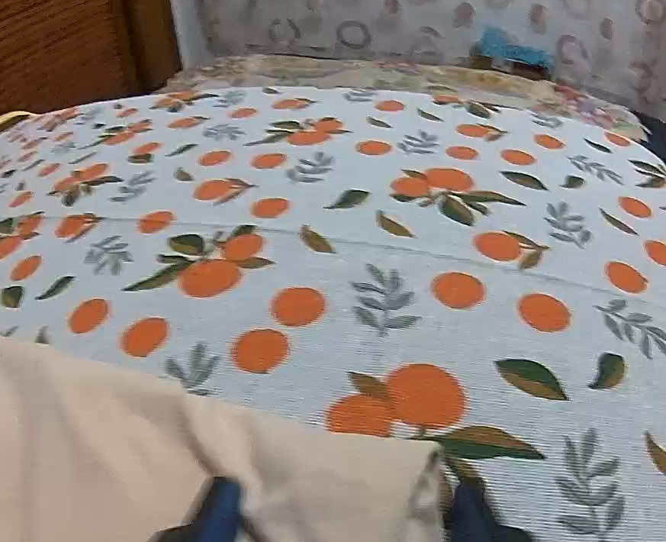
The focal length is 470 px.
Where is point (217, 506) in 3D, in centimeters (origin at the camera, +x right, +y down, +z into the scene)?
(-2.7, 5.3, 9.7)

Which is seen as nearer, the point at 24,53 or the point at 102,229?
the point at 102,229

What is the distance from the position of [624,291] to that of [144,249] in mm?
209

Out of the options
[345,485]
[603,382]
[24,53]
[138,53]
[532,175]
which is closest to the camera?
[345,485]

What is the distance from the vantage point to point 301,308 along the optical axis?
167 millimetres

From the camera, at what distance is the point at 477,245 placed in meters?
0.193

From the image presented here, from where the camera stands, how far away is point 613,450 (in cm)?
12.0

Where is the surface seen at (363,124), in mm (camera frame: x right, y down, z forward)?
(18, -91, 281)

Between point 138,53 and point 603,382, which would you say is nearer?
point 603,382

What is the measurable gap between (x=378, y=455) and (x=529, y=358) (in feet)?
0.224

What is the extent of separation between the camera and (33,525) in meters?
0.104

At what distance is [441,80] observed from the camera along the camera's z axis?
45.53 inches

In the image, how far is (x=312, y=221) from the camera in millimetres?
206

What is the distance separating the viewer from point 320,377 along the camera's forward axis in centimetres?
14.4

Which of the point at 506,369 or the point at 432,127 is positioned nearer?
the point at 506,369

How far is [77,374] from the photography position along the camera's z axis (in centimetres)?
14.6

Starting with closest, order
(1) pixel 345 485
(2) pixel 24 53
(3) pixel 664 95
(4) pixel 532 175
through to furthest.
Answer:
(1) pixel 345 485, (4) pixel 532 175, (2) pixel 24 53, (3) pixel 664 95

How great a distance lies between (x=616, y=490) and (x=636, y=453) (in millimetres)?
16

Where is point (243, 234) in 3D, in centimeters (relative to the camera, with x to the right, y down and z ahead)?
(-3.8, -1.6, 20.2)

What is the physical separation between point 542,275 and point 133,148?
25.6cm

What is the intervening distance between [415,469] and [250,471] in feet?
0.142

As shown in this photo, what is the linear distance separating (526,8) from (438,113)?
5.828 ft

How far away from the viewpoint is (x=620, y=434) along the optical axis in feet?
0.405
